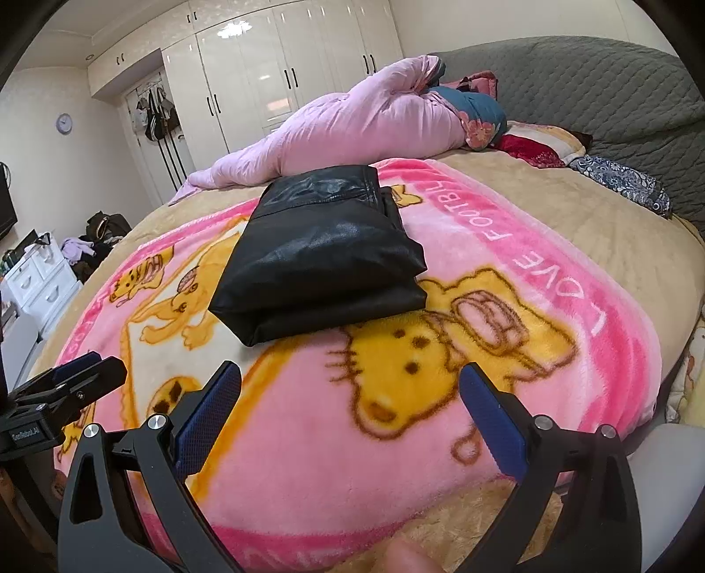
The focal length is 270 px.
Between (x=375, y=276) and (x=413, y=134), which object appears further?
(x=413, y=134)

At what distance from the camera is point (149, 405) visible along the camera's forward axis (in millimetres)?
234

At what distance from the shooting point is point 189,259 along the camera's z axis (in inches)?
21.18

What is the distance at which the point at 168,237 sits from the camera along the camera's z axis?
73.2cm

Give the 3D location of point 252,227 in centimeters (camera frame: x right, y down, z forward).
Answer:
(-12.6, -8.0, 32.6)

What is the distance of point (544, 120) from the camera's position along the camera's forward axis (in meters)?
0.80

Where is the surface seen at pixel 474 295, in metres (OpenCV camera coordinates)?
(0.134, 0.006, 0.270)

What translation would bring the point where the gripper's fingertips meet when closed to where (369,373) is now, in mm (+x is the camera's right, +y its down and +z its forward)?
(15, 35, 93)

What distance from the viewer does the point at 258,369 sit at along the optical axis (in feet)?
0.83

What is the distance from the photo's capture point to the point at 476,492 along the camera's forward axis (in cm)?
12.6

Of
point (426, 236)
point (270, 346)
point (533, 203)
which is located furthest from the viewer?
point (533, 203)

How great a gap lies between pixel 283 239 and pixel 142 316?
1.224ft

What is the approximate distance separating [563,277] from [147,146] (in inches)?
154.78

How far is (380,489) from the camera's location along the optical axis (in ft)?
0.48

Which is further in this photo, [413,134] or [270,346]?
[413,134]

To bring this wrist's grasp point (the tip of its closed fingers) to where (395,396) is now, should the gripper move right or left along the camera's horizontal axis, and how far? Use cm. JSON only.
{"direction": "right", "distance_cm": 3.5}

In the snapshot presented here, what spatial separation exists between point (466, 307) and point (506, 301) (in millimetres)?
45

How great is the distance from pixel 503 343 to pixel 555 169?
772 millimetres

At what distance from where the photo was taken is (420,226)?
1.376 feet

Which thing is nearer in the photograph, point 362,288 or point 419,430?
point 419,430

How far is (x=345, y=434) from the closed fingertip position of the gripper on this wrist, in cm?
9.0

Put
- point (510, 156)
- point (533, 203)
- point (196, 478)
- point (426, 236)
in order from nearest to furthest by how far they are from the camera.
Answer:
1. point (196, 478)
2. point (426, 236)
3. point (533, 203)
4. point (510, 156)

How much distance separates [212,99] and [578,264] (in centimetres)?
296.1

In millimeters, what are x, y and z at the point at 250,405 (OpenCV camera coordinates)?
(-91, 105, 218)

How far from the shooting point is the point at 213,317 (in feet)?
1.16

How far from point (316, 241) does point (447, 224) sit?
25.2cm

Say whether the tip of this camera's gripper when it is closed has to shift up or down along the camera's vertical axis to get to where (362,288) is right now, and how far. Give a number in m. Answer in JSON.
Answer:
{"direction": "up", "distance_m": 0.038}
